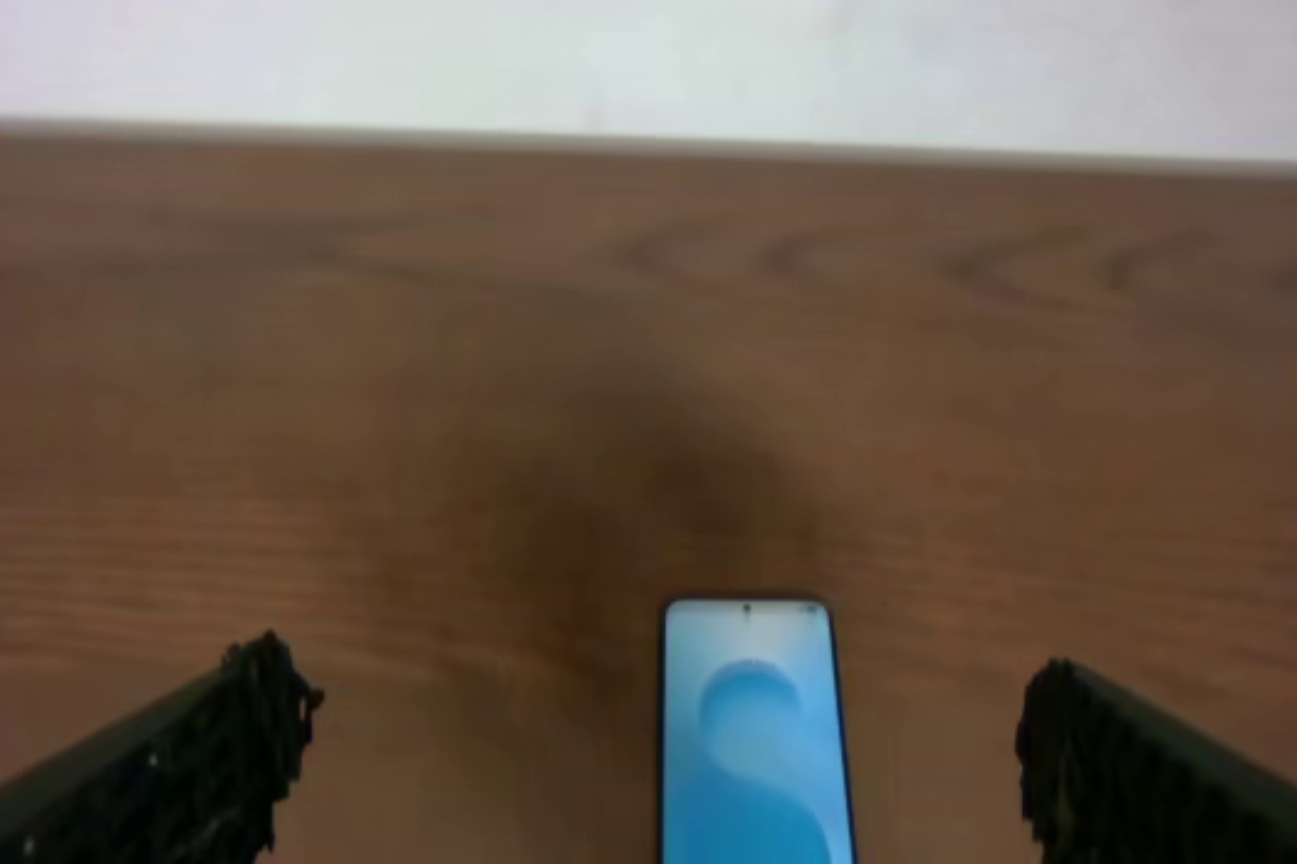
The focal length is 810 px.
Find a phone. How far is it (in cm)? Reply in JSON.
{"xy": [758, 805], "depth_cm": 31.1}
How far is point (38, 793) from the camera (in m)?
0.064
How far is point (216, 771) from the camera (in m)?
0.085
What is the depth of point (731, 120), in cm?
51.2
